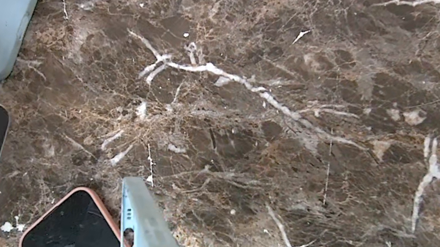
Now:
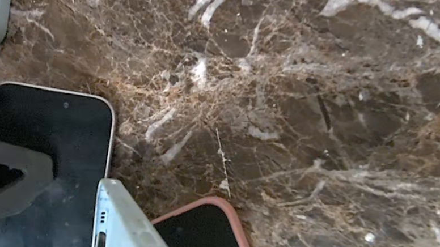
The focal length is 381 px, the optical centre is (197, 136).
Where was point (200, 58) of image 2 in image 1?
[143, 101]
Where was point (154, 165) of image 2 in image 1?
[105, 165]
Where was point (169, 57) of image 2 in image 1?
[123, 99]
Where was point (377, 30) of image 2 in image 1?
[243, 96]
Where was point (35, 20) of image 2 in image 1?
[34, 67]
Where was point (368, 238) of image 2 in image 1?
[232, 212]
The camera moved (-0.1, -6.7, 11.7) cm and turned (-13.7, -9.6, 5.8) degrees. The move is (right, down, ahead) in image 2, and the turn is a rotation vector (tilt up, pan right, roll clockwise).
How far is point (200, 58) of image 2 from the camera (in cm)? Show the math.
Same point in image 1: (143, 101)
Lens distortion: small
With the camera's turn undone = (143, 101) rotated by (13.7, 9.6, -5.8) degrees = (198, 9)
Parallax in y = 9 - 58 = -49 px
Pixels from centre = 9 - 136 = -127 px
Depth = (focal length · move down - pixels from centre · move ahead) / parallax = (381 · (-6.7) - (-127) · 11.7) / (-49) = (-2552.7 - (-1485.9)) / (-49) = -1066.8 / (-49) = 21.8 cm
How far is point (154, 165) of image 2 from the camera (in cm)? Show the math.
Same point in image 1: (105, 165)
Lens distortion: small
With the camera's turn undone = (105, 165) rotated by (13.7, 9.6, -5.8) degrees = (169, 80)
Parallax in y = 80 - 165 = -85 px
Pixels from centre = 80 - 136 = -56 px
Depth = (focal length · move down - pixels from centre · move ahead) / parallax = (381 · (-6.7) - (-56) · 11.7) / (-85) = (-2552.7 - (-655.2)) / (-85) = -1897.5 / (-85) = 22.3 cm
